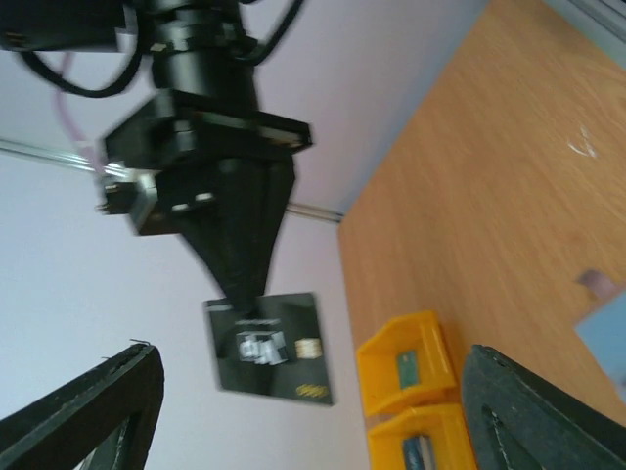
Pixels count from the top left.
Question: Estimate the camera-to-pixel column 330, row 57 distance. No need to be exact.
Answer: 77 cm

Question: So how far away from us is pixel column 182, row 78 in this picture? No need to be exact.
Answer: 19 cm

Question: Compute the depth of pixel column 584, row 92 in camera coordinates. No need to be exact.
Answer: 46 cm

